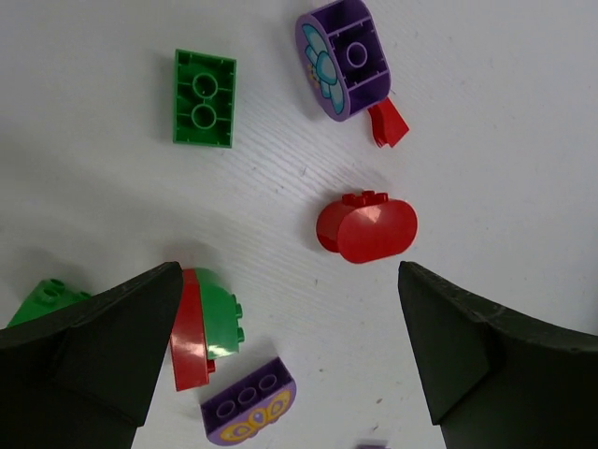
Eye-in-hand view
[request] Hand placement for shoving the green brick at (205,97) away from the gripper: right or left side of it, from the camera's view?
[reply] Right.
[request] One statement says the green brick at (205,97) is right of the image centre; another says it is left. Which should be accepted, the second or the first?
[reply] The second.
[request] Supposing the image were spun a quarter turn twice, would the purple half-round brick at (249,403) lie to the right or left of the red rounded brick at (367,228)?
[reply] Right.
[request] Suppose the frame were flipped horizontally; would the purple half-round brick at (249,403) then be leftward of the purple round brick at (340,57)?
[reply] No.
